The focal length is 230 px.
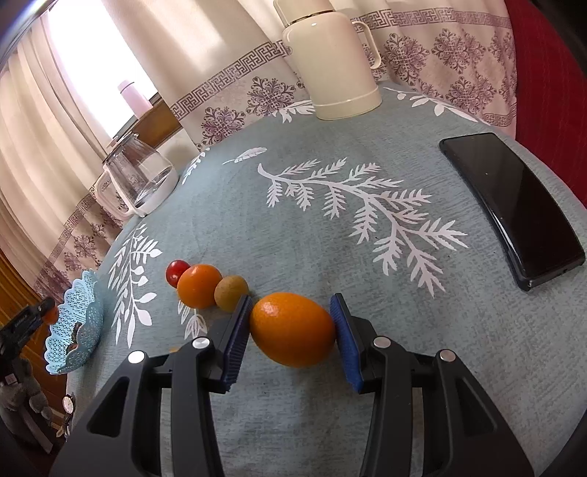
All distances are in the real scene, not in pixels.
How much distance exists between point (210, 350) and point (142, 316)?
0.703 feet

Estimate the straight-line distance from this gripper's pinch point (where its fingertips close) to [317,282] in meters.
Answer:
0.03

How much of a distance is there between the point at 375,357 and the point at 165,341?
0.19 meters

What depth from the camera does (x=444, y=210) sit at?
0.449 feet

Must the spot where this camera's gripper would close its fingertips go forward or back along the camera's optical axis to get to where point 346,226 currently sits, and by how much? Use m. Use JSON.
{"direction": "forward", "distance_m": 0.040}

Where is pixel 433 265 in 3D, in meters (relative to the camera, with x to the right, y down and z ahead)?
(0.087, 0.014, 0.118)

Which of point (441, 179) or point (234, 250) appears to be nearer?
point (441, 179)

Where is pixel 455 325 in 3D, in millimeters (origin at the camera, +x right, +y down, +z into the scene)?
(86, 44, 90)

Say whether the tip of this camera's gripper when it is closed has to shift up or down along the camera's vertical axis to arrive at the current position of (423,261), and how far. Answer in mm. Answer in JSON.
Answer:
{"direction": "up", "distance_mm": 24}

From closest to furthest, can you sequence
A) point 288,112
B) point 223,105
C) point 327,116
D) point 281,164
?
point 281,164, point 327,116, point 288,112, point 223,105

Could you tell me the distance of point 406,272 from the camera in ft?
0.41

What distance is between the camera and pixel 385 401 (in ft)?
0.15

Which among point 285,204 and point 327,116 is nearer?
point 285,204

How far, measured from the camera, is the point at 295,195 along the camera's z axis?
224 millimetres

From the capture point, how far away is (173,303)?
20.5 cm

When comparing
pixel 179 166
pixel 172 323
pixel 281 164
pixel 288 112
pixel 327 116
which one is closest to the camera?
pixel 172 323

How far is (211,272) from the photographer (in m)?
0.17

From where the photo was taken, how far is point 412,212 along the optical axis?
15.0 cm

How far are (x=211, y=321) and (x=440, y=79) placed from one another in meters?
0.81

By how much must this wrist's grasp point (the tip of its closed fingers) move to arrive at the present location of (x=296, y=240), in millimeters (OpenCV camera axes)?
(3, -37, 54)

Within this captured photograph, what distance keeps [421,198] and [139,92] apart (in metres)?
0.80

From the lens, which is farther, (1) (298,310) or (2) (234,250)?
(2) (234,250)

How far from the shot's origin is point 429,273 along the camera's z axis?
0.381ft

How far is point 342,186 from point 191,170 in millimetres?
423

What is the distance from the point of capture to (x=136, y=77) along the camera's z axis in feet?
1.55

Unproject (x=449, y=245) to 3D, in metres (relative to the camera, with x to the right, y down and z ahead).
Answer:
(0.101, 0.002, 0.119)

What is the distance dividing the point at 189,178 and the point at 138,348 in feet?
1.24
